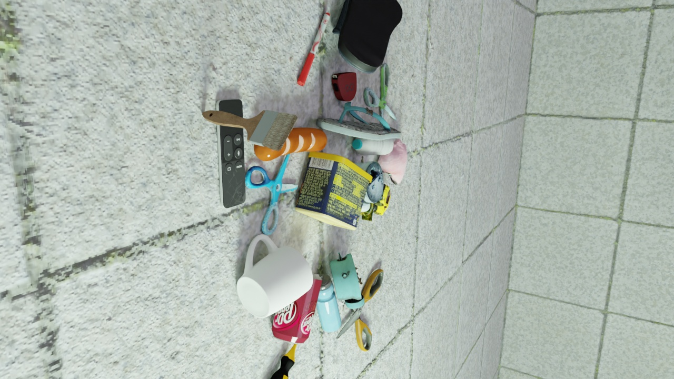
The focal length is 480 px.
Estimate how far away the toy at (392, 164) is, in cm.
108.3
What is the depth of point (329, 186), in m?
0.811
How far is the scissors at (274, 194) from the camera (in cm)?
74.2
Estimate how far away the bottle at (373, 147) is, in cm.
98.3
